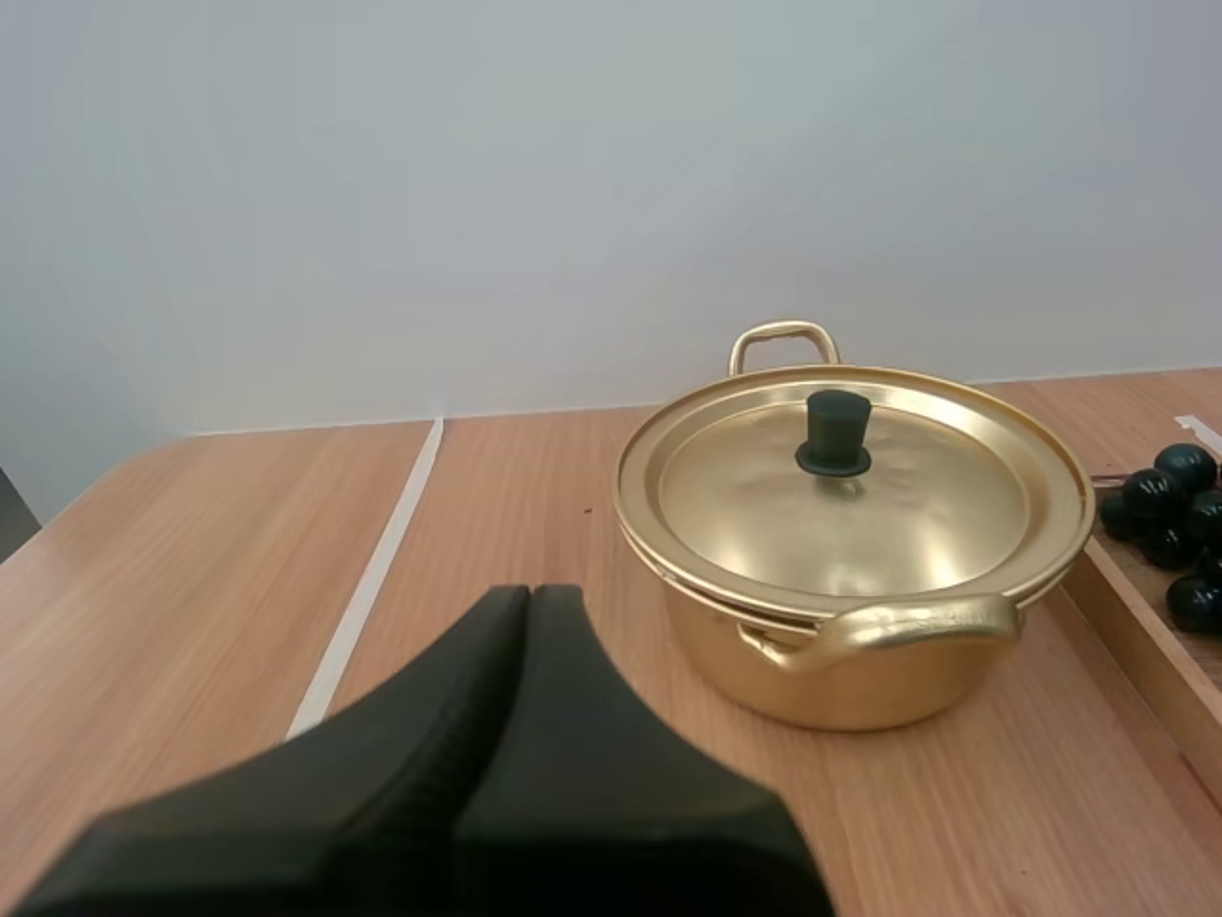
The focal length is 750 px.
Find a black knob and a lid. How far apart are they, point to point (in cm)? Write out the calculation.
Black knob: pixel (837, 415), depth ≈ 26.5 cm
Lid: pixel (804, 491), depth ≈ 26.7 cm
Offset in the image plane ≈ 3.0 cm
Depth offset = 26.7 - 26.5 = 0.2 cm
Straight-line distance = √(offset in the image plane² + depth offset²) = √(3.0² + 0.2²) = 3.0 cm
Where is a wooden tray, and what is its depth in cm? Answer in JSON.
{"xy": [1173, 667], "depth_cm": 25.1}
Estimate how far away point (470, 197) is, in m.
0.434
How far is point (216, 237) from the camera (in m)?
0.448
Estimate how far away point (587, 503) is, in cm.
41.2
